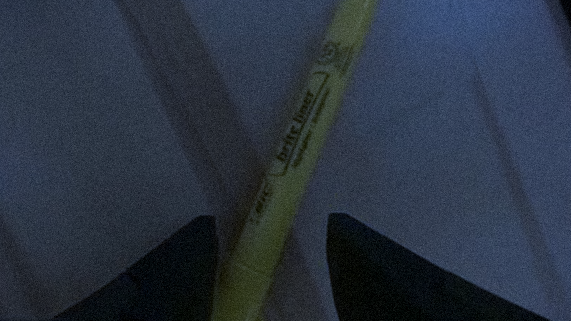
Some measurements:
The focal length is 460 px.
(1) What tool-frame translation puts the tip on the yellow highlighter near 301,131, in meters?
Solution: 0.005m to the right, 0.027m up and 0.000m back from the fingertips.
